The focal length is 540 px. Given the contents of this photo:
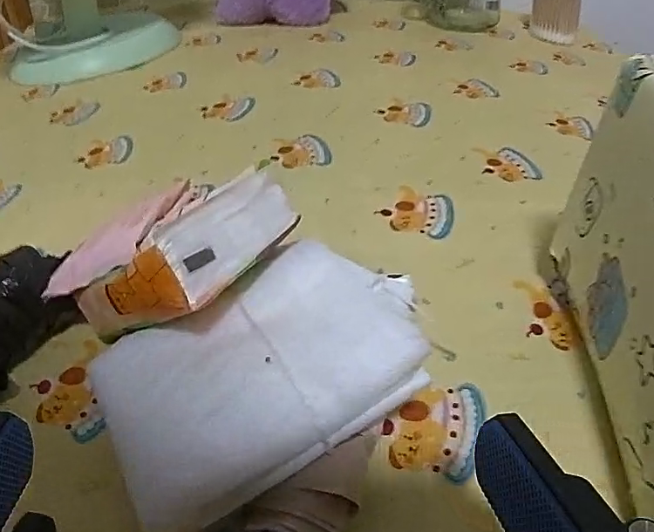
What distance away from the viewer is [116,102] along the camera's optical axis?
36.3 cm

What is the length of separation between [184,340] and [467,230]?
5.76 inches

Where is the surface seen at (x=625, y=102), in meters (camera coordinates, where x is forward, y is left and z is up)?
(0.146, -0.096, 0.050)

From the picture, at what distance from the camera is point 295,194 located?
26.1 centimetres

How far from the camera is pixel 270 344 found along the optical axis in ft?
0.47

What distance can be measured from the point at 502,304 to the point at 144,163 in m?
0.20

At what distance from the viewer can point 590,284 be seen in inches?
6.89

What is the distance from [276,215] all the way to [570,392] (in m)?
0.12

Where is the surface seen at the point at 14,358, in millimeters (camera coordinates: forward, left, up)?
(170, 113, -34)

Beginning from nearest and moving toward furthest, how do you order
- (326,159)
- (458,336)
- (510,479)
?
(510,479) < (458,336) < (326,159)

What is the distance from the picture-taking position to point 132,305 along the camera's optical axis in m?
0.15

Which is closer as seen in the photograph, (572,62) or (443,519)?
(443,519)

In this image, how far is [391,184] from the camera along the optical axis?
27.1 cm

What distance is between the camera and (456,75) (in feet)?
1.31

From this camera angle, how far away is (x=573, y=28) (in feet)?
1.64

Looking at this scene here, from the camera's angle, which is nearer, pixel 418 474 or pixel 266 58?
pixel 418 474

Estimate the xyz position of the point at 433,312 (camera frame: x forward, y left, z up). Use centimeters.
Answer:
(20.2, -4.1, -1.8)

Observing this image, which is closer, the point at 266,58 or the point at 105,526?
the point at 105,526

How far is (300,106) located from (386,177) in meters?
0.10

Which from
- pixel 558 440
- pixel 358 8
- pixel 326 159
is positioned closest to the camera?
pixel 558 440

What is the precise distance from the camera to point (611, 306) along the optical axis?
158 mm

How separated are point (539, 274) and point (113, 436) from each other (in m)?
0.18

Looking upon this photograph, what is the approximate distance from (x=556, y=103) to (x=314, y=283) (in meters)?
0.30
